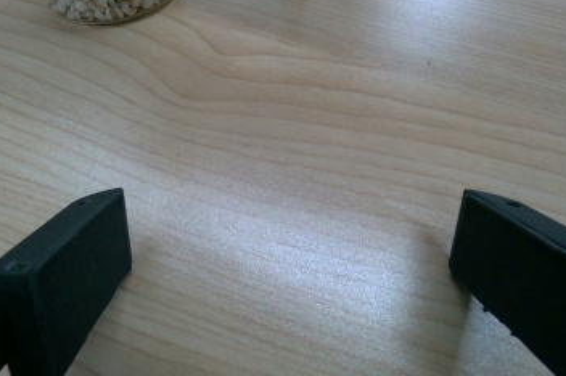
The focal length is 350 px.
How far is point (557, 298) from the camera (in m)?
0.06
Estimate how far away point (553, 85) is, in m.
0.13
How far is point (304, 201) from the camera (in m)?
0.11
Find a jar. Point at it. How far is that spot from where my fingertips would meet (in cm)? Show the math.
Where the fingertips would meet: at (285, 203), depth ≈ 11.2 cm
Jar: at (87, 7), depth ≈ 13.6 cm
Ahead = object depth − fingertip depth = 13.6 − 11.2 = 2.4 cm
Right of the fingertips ≈ -7.5 cm
Down from the fingertips ≈ -7.5 cm
Total distance = √(ahead² + right² + down²) = √(2.4² + (-7.5)² + (-7.5)²) = 10.9 cm
